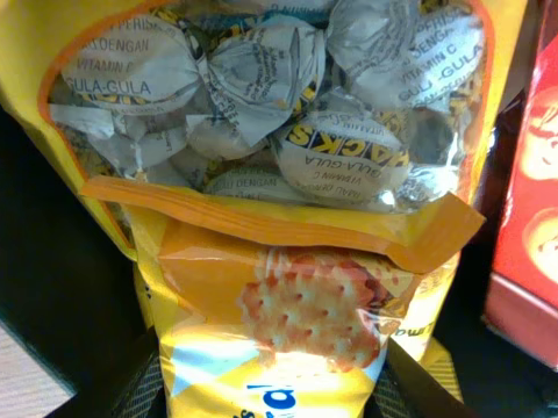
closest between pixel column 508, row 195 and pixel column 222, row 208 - pixel column 222, row 208
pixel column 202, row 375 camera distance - 6.9 cm
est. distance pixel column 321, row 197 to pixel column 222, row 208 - 1.9 cm
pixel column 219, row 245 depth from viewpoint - 6.0 cm
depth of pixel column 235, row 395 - 7.0 cm
